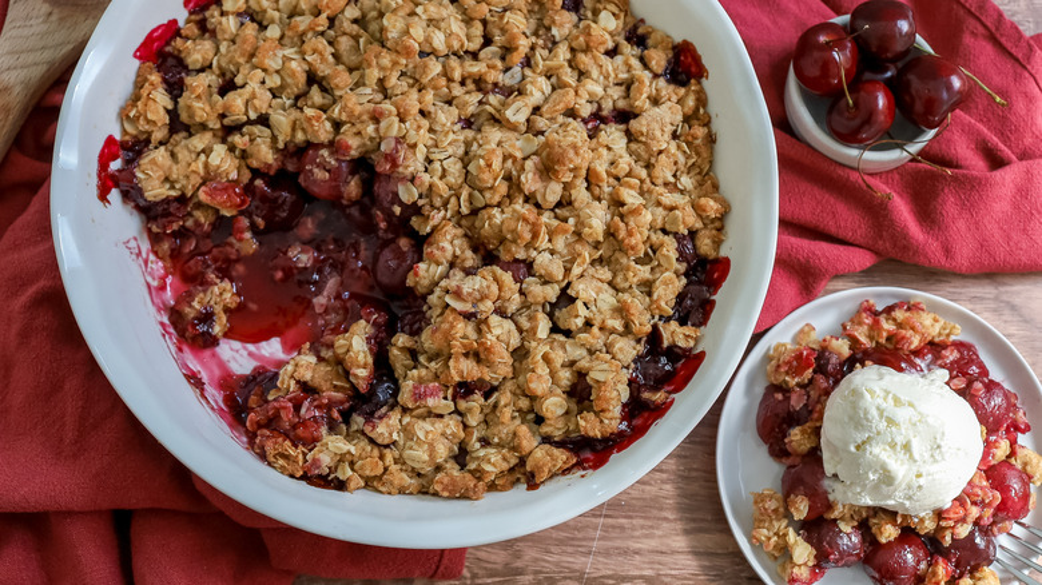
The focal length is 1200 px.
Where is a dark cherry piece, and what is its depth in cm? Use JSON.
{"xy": [775, 421], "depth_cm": 42.1}
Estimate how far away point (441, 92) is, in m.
0.387
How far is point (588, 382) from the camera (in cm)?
37.5
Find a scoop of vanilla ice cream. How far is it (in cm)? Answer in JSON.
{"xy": [898, 441], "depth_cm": 39.9}
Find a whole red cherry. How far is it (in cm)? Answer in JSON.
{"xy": [824, 59], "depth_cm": 41.8}
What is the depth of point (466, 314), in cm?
37.5
